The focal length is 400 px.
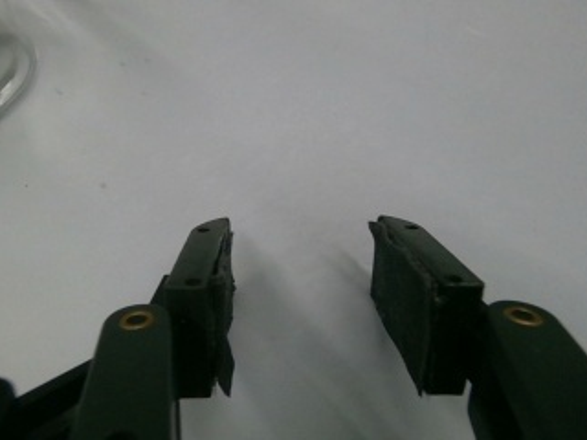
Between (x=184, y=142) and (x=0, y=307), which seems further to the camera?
(x=184, y=142)

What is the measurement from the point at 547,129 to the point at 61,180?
0.576ft

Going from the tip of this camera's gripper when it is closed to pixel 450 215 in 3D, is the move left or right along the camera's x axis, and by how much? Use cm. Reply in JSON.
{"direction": "right", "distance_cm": 4.8}

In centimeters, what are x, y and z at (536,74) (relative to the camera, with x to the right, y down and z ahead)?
(9.9, -6.0, 16.9)

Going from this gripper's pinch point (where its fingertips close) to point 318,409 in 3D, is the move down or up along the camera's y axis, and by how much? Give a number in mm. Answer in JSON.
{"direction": "down", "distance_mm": 39}

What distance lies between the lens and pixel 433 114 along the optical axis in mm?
154

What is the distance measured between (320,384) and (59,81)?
5.93 inches

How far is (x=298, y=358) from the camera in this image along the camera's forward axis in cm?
10.5

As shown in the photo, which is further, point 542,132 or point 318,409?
point 542,132

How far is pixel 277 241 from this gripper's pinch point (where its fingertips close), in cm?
1.2

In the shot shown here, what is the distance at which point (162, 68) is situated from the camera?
0.528 feet

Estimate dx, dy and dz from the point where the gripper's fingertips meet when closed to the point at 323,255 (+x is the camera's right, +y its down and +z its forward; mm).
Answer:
(7, 2, 8)

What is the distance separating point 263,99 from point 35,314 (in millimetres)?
106

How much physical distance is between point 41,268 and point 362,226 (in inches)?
3.89

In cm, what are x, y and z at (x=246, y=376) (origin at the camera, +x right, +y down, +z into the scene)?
(-1.2, 4.1, 10.2)

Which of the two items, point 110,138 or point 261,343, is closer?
point 261,343

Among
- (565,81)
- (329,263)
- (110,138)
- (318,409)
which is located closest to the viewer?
(318,409)

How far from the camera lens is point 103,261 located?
0.116 meters

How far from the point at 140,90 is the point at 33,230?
0.067 meters

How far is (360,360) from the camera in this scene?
106 mm

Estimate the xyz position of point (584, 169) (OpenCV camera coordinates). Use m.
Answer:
(0.101, -0.018, 0.144)

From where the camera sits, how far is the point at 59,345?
4.06 inches

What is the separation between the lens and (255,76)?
0.527 ft

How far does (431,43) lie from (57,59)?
0.161 meters

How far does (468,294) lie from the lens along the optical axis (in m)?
0.069

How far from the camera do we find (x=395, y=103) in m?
0.156

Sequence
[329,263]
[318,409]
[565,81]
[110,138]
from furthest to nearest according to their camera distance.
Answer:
[565,81], [110,138], [329,263], [318,409]
